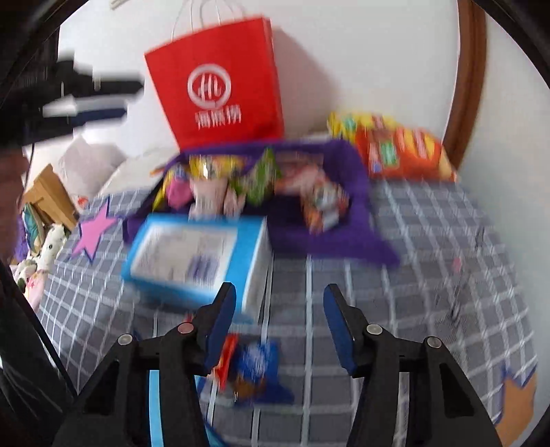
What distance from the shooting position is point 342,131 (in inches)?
13.93

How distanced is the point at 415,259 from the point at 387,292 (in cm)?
6.0

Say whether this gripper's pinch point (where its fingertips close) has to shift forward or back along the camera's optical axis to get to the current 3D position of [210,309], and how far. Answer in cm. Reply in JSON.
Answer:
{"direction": "back", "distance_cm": 4.1}

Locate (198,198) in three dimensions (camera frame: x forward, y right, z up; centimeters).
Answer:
(25.5, -10.4, 4.6)

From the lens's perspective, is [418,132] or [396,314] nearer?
[396,314]

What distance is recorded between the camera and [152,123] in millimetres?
445

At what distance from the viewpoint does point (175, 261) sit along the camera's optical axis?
184 mm

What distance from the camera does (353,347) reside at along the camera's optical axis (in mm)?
68

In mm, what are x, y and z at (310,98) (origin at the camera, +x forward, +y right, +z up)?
(408, 72, 310)

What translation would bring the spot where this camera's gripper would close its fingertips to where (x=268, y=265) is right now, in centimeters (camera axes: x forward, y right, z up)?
(10.8, -1.3, 0.1)

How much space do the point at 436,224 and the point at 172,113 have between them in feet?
1.66

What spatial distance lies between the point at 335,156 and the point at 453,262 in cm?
24.6

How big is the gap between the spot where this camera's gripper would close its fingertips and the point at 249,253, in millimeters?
63

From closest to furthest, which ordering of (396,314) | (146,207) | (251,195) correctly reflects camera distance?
(396,314) < (251,195) < (146,207)

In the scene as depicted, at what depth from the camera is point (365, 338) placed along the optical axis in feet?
0.23

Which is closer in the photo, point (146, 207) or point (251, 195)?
point (251, 195)

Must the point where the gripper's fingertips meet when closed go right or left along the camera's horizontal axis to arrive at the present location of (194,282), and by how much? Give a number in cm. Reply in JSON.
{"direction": "left", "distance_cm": 7.5}

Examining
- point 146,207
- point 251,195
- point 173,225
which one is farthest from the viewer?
point 146,207

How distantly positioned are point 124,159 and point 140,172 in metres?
0.20

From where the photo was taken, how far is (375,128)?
0.30 m

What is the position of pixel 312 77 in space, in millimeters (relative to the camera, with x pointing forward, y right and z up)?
(366, 73, 342)

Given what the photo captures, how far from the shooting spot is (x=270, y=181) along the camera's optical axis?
0.850 feet

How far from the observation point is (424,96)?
34.9 centimetres

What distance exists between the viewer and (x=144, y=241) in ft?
0.67

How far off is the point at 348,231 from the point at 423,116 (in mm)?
465

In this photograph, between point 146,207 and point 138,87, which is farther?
point 146,207

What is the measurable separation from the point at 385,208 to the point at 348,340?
0.810 feet
